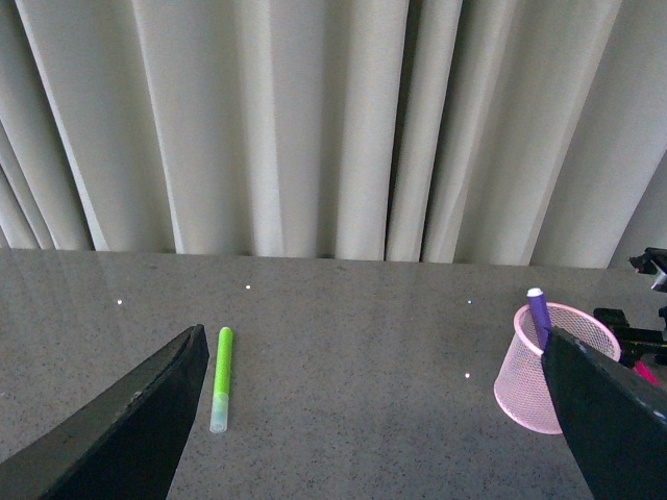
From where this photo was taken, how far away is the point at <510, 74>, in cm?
54.1
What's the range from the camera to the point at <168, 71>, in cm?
50.1
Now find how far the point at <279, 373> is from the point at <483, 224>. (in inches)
16.4
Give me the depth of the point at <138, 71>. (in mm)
525
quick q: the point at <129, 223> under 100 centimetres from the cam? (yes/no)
yes
